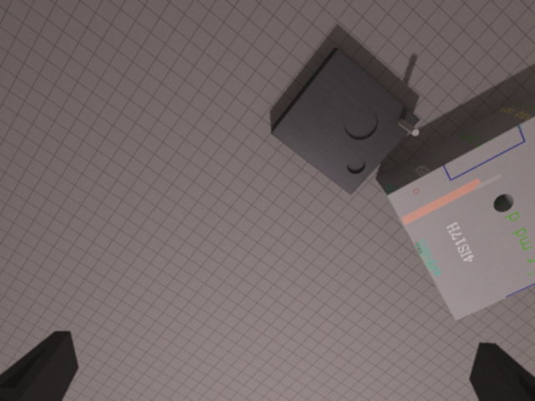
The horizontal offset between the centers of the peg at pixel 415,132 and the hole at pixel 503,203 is 11 cm.
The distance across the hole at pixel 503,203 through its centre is 2 cm.
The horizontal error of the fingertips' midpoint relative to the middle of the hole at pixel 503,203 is 22 cm.
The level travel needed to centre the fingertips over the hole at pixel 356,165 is 9 cm.
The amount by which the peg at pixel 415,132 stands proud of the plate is 4 cm.
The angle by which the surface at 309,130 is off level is 0°.
